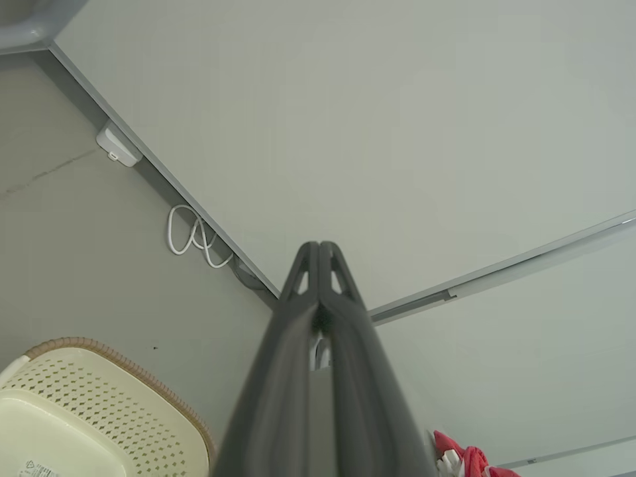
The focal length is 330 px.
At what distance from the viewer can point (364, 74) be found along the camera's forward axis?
0.599m

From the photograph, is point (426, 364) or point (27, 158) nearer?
point (27, 158)

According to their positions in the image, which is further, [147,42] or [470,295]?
[470,295]

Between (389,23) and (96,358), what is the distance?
675mm

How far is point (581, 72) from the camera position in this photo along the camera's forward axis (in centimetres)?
56.0

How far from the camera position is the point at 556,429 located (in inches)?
47.73

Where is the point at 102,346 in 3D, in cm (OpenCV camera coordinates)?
(-25.8, 13.0, 39.1)

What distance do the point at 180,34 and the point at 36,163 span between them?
347 millimetres

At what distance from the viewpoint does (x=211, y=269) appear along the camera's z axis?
84.8 cm

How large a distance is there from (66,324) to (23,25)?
1.751 feet

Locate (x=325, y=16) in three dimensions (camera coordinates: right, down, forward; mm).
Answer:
(13, -391, 551)

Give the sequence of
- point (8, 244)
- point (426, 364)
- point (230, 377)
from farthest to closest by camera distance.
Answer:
point (426, 364) > point (230, 377) > point (8, 244)

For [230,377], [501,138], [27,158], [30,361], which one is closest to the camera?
[30,361]

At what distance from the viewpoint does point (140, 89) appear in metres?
0.644

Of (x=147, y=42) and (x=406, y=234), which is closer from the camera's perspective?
(x=147, y=42)

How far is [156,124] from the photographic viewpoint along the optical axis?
0.684 m

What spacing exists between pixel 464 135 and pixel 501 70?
13.1 centimetres

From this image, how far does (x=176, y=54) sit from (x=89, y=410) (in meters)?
0.610

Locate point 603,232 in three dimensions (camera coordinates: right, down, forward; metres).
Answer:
(0.694, -0.013, 0.744)

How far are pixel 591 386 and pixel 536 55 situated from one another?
111.6 cm

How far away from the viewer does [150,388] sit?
0.428 meters

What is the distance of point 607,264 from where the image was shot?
786 millimetres

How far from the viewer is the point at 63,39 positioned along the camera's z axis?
0.600 m
